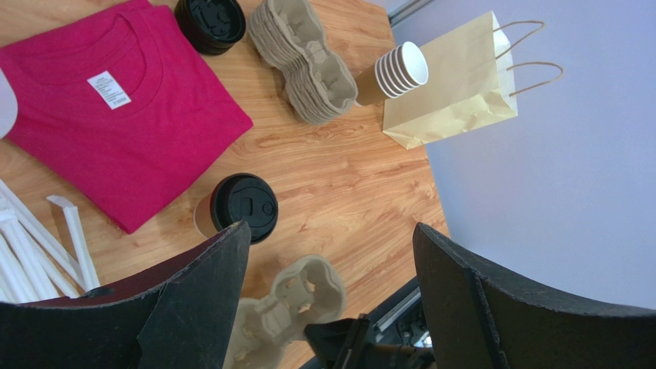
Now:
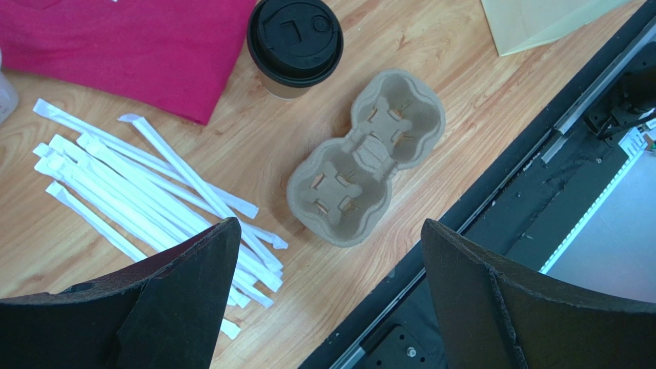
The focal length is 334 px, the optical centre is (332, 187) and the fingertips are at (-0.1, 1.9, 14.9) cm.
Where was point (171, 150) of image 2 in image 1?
[85, 244]
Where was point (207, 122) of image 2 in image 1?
[132, 232]
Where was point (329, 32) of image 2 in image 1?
[271, 216]
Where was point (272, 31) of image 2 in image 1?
[236, 200]
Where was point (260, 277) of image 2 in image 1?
out of view
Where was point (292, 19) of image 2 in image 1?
[251, 197]
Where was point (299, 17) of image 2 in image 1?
[256, 197]
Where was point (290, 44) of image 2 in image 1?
[243, 214]
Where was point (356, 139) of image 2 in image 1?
[269, 303]
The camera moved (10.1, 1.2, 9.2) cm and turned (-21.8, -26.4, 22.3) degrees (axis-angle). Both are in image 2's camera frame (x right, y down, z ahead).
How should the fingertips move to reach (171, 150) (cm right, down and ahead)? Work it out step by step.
Same point in image 1: (85, 244)
Lens distortion: small
Without the rotation = (85, 244) rotated by (21.8, 26.4, -22.3) degrees = (282, 164)
Disparity in x = 282 - 171 = 111 px
Pixels from centre = 282 - 332 = -50 px
Depth = (focal length * move right - pixels from centre * move ahead) / disparity = (334 * 10.1 - (-50) * 9.2) / 111 = (3373.4 - (-460)) / 111 = 3833.4 / 111 = 34.5 cm
Right of the camera: about -16.8 cm
Down from the camera: about -3.9 cm
From the fingertips = (right, down, depth) - fingertips = (-16.8, -3.9, 34.5) - (-0.1, 1.9, 14.9) = (-16.7, -5.8, 19.6) cm
Would the fingertips close on that exact spot? no
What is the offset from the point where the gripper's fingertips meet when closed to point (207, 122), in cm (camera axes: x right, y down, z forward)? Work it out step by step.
Same point in image 1: (132, 232)
Lens distortion: small
Without the rotation = (132, 232) rotated by (21.8, 26.4, -22.3) degrees = (308, 142)
Disparity in x = 308 - 207 = 101 px
Pixels from centre = 308 - 332 = -24 px
Depth = (focal length * move right - pixels from centre * move ahead) / disparity = (334 * 10.1 - (-24) * 9.2) / 101 = (3373.4 - (-220.8)) / 101 = 3594.2 / 101 = 35.6 cm
Right of the camera = (x - centre x) * depth / focal length = (207 - 332) * 35.6 / 334 = -13.3 cm
Down from the camera = (y - centre y) * depth / focal length = (122 - 187) * 35.6 / 334 = -6.9 cm
From the fingertips = (right, down, depth) - fingertips = (-13.3, -6.9, 35.6) - (-0.1, 1.9, 14.9) = (-13.2, -8.8, 20.7) cm
Would the fingertips close on that exact spot? no
